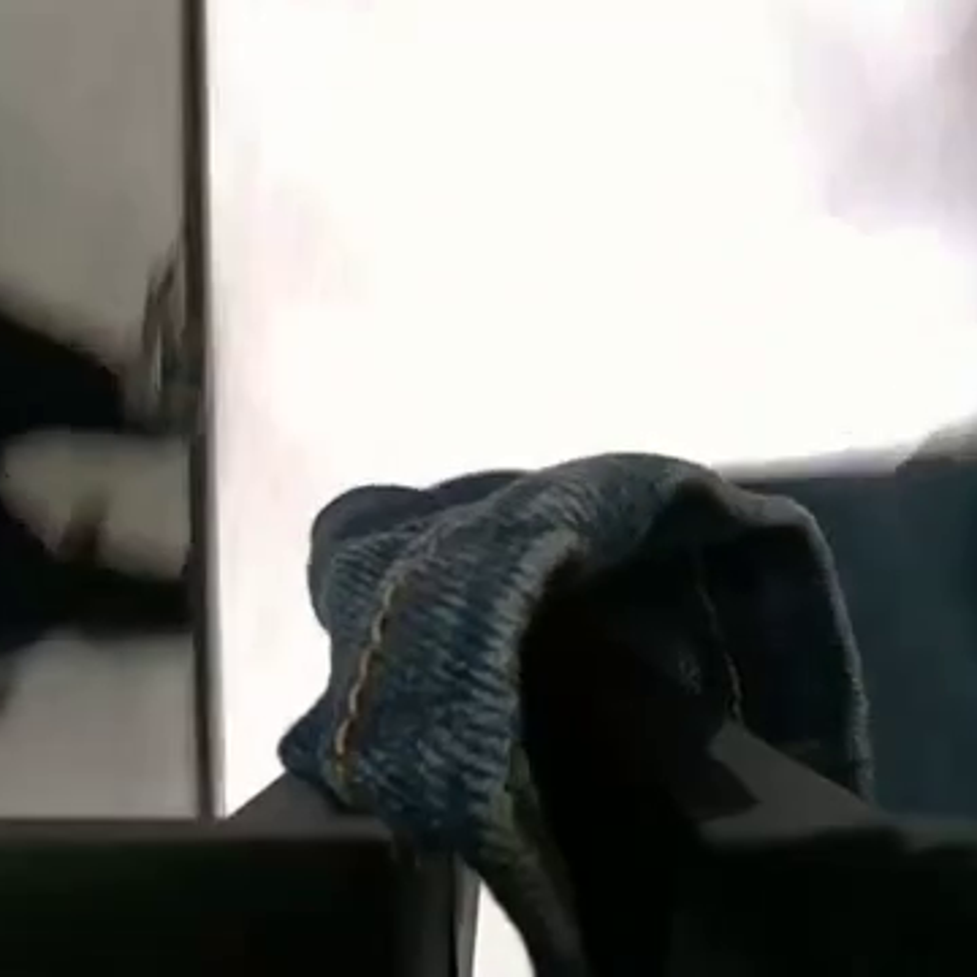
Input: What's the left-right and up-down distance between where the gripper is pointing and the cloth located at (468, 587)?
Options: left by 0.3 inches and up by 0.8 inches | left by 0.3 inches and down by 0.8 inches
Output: left by 0.3 inches and up by 0.8 inches
